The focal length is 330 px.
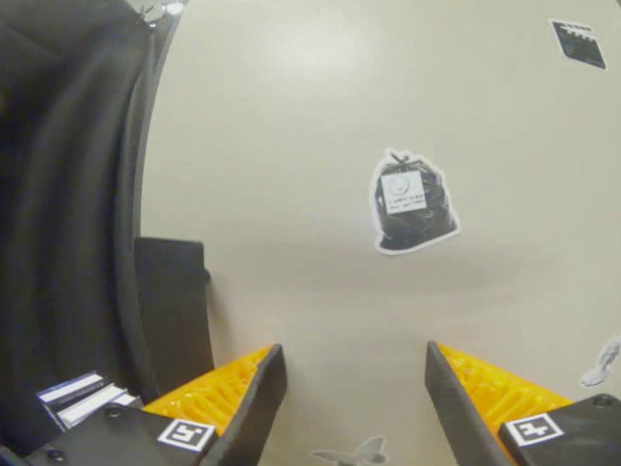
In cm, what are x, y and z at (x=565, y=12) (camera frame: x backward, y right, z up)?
(-12.1, 16.5, 17.3)

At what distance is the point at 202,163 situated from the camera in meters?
0.144

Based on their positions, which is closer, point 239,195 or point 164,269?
point 164,269

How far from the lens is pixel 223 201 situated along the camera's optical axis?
0.144m

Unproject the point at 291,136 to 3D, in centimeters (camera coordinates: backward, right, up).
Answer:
(-14.0, -0.9, 4.9)

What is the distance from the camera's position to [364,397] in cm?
14.6

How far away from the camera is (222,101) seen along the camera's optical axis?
14.2 cm

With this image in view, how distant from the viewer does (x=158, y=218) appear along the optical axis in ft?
0.482

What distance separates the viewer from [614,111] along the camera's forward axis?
0.402ft

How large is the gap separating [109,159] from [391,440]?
0.898 m

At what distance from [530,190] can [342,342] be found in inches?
4.85

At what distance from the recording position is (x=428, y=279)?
0.140 metres

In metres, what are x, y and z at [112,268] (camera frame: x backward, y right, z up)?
(-0.742, -0.519, -0.109)

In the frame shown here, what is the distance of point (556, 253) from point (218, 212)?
166 mm

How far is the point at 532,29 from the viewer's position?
0.411 ft

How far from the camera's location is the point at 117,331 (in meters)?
0.733

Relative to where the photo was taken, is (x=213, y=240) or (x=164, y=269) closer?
(x=164, y=269)

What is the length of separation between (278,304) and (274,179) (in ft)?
0.208

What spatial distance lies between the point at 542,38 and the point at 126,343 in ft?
3.288

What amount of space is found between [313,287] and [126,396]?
50.4 cm

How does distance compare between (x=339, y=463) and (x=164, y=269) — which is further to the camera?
(x=339, y=463)
